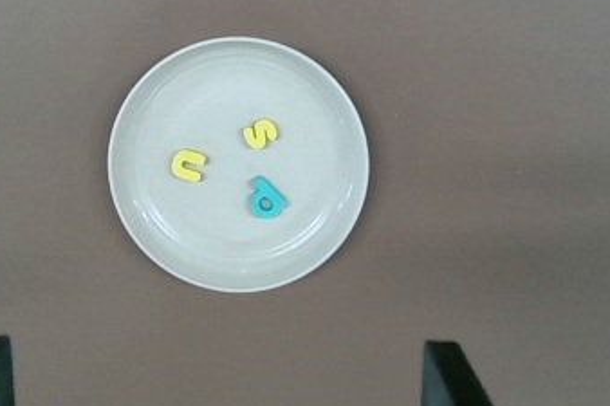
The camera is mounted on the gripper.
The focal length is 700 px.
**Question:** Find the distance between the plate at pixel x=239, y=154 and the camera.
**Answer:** 21.6 inches

